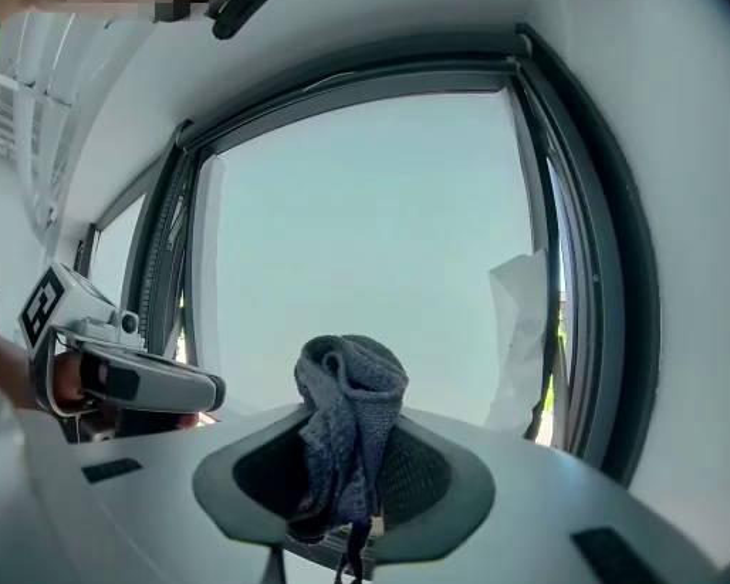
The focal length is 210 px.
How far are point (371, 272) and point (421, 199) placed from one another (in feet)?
0.513

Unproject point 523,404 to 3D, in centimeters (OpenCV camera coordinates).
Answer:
(22.1, 15.1, 23.8)

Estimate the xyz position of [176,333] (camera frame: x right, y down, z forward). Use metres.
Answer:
(-0.514, 0.108, 0.461)

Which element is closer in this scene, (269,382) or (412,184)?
(412,184)

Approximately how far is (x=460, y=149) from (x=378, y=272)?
276 millimetres

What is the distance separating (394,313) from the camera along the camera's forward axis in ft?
1.208

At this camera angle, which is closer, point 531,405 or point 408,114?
point 531,405

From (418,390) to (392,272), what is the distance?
8.36 inches

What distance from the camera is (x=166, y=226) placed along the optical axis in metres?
0.417

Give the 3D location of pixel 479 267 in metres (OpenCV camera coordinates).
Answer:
(0.188, -0.041, 0.333)

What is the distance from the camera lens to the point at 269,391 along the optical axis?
442mm

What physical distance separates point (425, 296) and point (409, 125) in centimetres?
33.6

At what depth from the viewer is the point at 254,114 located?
354 mm

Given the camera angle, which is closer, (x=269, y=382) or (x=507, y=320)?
(x=507, y=320)

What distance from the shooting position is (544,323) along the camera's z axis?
0.234 meters

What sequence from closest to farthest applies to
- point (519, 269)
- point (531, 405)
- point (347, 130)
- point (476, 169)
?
point (531, 405) → point (519, 269) → point (476, 169) → point (347, 130)

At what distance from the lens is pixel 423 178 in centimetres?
36.0

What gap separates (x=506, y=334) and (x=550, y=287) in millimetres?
93

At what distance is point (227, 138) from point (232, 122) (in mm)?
101

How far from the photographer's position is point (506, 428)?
0.240 m

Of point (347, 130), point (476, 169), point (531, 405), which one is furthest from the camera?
point (347, 130)

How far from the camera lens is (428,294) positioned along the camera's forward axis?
0.354 m

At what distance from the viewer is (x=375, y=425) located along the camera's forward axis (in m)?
0.077
